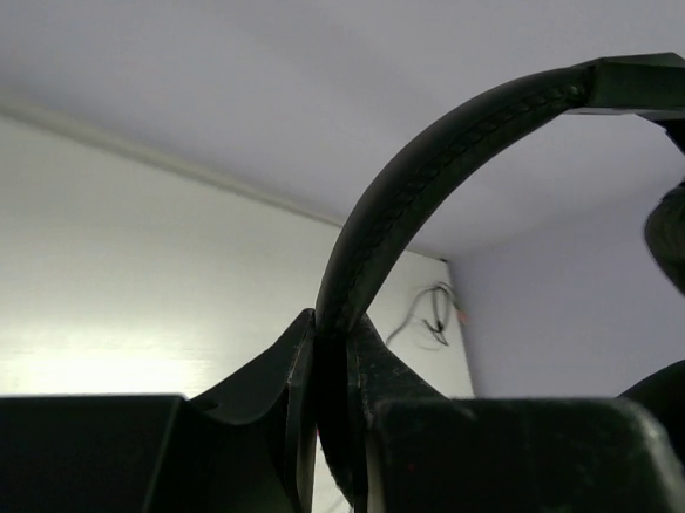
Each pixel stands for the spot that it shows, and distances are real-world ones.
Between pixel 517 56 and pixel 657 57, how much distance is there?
17.97 inches

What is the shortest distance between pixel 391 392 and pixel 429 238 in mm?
891

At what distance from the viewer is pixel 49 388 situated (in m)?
0.41

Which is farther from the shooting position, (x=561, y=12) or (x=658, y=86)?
(x=561, y=12)

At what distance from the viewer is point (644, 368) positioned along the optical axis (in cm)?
78.1

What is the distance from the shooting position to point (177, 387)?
0.50 m

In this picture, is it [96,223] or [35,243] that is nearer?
[35,243]

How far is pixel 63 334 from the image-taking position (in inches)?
17.19

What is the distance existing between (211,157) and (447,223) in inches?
18.71

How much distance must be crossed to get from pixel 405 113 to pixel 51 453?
0.59m

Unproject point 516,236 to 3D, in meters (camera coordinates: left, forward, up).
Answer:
(-0.377, 0.985, 0.044)

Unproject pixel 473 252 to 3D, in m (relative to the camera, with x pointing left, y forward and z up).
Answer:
(-0.300, 1.046, 0.009)

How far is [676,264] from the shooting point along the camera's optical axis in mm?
136

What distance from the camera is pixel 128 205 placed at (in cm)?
53.3

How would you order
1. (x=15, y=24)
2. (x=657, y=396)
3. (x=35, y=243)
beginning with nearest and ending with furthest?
(x=657, y=396) < (x=15, y=24) < (x=35, y=243)

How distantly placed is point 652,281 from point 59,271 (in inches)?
35.53

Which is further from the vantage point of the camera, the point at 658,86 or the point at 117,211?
the point at 117,211

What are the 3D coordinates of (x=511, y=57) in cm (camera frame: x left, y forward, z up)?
(-18.8, 50.7, 22.0)

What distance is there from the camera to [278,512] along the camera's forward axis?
0.233ft

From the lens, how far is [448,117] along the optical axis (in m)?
0.11

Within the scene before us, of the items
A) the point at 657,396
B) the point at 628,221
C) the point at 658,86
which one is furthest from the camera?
the point at 628,221

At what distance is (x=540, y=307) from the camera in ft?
3.04

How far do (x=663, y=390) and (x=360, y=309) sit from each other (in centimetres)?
11.5
